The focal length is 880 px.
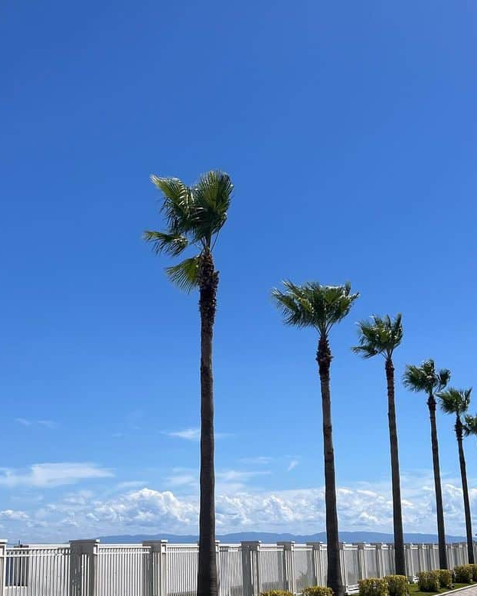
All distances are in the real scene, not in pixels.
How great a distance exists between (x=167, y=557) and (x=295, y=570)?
358 inches

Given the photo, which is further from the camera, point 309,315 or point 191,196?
point 309,315

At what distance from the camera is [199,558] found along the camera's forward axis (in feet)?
66.3

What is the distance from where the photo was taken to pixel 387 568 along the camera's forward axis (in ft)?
136

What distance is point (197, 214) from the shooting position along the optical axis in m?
21.8

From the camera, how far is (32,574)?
16.4 metres

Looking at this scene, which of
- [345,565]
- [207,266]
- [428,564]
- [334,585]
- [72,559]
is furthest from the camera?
[428,564]

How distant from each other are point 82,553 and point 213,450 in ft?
12.9

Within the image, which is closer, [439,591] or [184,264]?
[184,264]

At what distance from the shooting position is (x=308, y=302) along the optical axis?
30.7m

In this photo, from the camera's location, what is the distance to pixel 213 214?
2186 centimetres

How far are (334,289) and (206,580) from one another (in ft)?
44.1

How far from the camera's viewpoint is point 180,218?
2182cm

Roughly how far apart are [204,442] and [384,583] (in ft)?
41.0

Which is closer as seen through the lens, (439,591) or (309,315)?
(309,315)

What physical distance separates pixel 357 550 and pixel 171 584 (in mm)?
17278

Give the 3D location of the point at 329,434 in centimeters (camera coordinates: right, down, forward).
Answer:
(305, 459, 2987)

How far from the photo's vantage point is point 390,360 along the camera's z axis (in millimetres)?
39654

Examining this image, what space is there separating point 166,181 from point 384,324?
2035cm

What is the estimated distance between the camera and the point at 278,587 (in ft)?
91.6

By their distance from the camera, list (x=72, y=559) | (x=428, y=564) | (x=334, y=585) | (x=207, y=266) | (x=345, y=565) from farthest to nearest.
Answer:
(x=428, y=564), (x=345, y=565), (x=334, y=585), (x=207, y=266), (x=72, y=559)

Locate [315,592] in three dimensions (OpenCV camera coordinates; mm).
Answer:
(2085, 7980, 24200)

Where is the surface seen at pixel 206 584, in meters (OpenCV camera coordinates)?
(-0.73, 6.38, 19.76)
